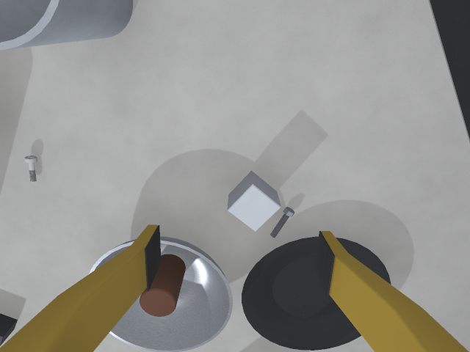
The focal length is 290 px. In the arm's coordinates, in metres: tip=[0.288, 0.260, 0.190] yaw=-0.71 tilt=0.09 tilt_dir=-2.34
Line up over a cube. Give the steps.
Cube: at (253, 201)
Going straight down, the gripper lands at: (239, 173)
Gap right in the image ≈ 0.013 m
Gap up in the image ≈ -0.012 m
Image right, in the arm's axes = (cos(yaw), sin(yaw)) = (cos(-0.71), sin(-0.71)) = (0.758, -0.652)
Image up, in the arm's axes = (-sin(yaw), cos(yaw)) = (0.652, 0.758)
Move = gap right * image right + gap up * image up = 0.013 * (0.758, -0.652) + (-0.012) * (0.652, 0.758) = (0.002, -0.018) m
Target = tip + move = (0.288, 0.260) + (0.002, -0.018) = (0.290, 0.242) m
Distance to move = sqrt(0.002^2 + (-0.018)^2) = 0.018 m
Lined up to begin with (within 0.02 m)? 0.018 < 0.02, so yes
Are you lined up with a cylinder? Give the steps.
Cylinder: at (164, 287)
Going straight down, the gripper lands at: (239, 173)
Gap right in the image ≈ -0.061 m
Gap up in the image ≈ -0.090 m
Image right, in the arm's axes = (cos(yaw), sin(yaw)) = (cos(-0.71), sin(-0.71)) = (0.758, -0.652)
Image up, in the arm's axes = (-sin(yaw), cos(yaw)) = (0.652, 0.758)
Move = gap right * image right + gap up * image up = -0.061 * (0.758, -0.652) + (-0.090) * (0.652, 0.758) = (-0.105, -0.028) m
Target = tip + move = (0.288, 0.260) + (-0.105, -0.028) = (0.183, 0.232) m
Distance to move = sqrt((-0.105)^2 + (-0.028)^2) = 0.109 m
Lined up (within 0.02 m)? 0.109 >= 0.02, so no
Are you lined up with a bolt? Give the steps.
Bolt: at (283, 221)
Going straight down, the gripper lands at: (239, 173)
Gap right in the image ≈ 0.043 m
Gap up in the image ≈ -0.044 m
Image right, in the arm's axes = (cos(yaw), sin(yaw)) = (cos(-0.71), sin(-0.71)) = (0.758, -0.652)
Image up, in the arm's axes = (-sin(yaw), cos(yaw)) = (0.652, 0.758)
Move = gap right * image right + gap up * image up = 0.043 * (0.758, -0.652) + (-0.044) * (0.652, 0.758) = (0.004, -0.061) m
Target = tip + move = (0.288, 0.260) + (0.004, -0.061) = (0.292, 0.199) m
Distance to move = sqrt(0.004^2 + (-0.061)^2) = 0.061 m
Lined up (within 0.02 m)? 0.061 >= 0.02, so no
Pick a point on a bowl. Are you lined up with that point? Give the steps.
Bowl: at (192, 309)
Going straight down, the gripper lands at: (239, 173)
Gap right in the image ≈ -0.044 m
Gap up in the image ≈ -0.155 m
Image right, in the arm's axes = (cos(yaw), sin(yaw)) = (cos(-0.71), sin(-0.71)) = (0.758, -0.652)
Image up, in the arm's axes = (-sin(yaw), cos(yaw)) = (0.652, 0.758)
Move = gap right * image right + gap up * image up = -0.044 * (0.758, -0.652) + (-0.155) * (0.652, 0.758) = (-0.134, -0.089) m
Target = tip + move = (0.288, 0.260) + (-0.134, -0.089) = (0.154, 0.171) m
Distance to move = sqrt((-0.134)^2 + (-0.089)^2) = 0.161 m
Lined up (within 0.02 m)? 0.161 >= 0.02, so no
